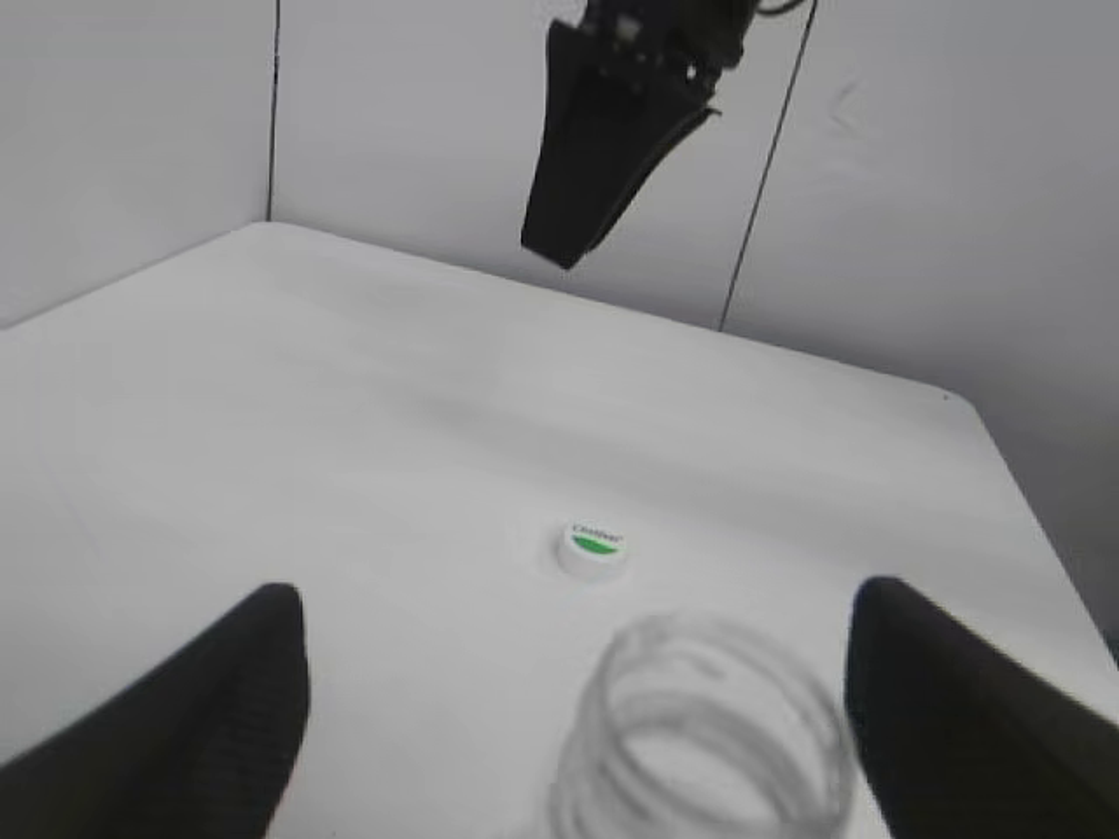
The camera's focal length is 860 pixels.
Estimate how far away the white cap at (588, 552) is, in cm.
37.9
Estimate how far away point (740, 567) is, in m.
0.377
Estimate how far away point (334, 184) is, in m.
0.704
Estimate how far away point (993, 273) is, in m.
0.630
